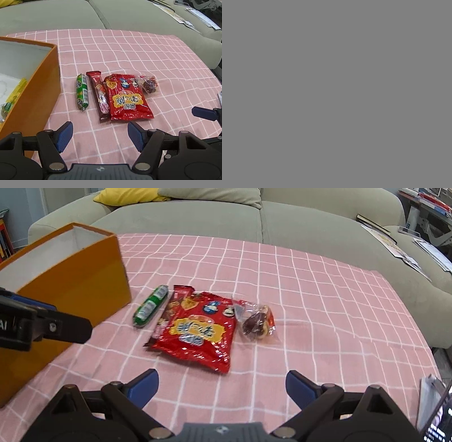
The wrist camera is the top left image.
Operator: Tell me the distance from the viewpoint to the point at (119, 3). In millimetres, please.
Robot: 779 mm
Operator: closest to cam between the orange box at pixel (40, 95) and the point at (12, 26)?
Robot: The orange box at pixel (40, 95)
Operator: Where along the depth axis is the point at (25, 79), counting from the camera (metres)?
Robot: 0.277 m
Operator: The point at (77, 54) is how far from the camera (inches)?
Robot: 15.1 in
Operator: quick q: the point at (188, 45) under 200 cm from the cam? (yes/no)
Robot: Yes
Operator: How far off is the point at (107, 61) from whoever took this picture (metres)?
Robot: 0.386 m
